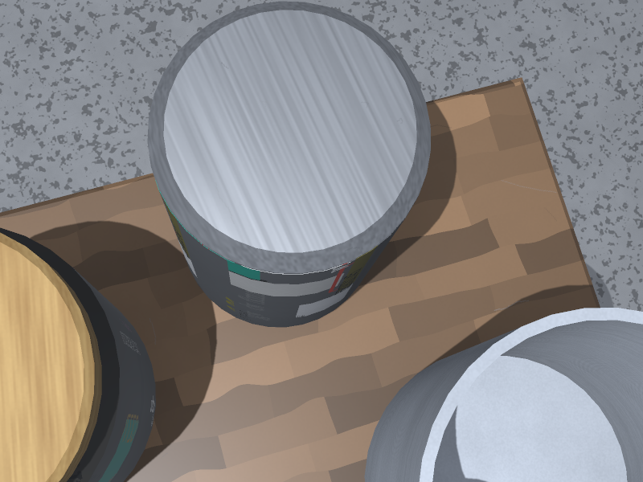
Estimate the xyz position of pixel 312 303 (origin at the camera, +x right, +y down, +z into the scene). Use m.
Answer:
(-0.003, 0.018, 0.282)

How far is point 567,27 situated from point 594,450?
1.109 meters

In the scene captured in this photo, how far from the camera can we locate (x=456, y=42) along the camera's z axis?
1.340 metres

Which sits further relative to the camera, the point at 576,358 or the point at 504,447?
the point at 504,447

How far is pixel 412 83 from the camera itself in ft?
0.765

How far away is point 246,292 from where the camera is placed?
10.46 inches

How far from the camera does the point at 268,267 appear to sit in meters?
0.224

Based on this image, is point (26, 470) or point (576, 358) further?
point (576, 358)

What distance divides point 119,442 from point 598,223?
113.0 centimetres

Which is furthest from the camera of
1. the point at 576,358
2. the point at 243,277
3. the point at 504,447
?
the point at 504,447

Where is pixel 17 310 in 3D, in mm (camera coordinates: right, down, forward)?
(-68, 16, 221)

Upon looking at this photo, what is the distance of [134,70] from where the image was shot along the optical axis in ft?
4.274

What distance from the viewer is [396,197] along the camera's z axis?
0.739 feet

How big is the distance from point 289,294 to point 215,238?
0.134 ft

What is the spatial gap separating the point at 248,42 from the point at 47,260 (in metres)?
0.072

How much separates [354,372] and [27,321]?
0.469 feet

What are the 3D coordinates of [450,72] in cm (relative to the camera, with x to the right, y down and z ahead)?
(17.3, -22.6, 133.1)

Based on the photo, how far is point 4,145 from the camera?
1272mm

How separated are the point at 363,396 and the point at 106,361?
0.400 feet

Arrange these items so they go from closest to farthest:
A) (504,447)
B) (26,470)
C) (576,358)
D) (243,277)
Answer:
(26,470) → (243,277) → (576,358) → (504,447)

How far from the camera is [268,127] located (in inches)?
8.92

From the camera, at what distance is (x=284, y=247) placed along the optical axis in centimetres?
22.1

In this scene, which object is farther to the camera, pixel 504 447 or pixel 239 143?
pixel 504 447
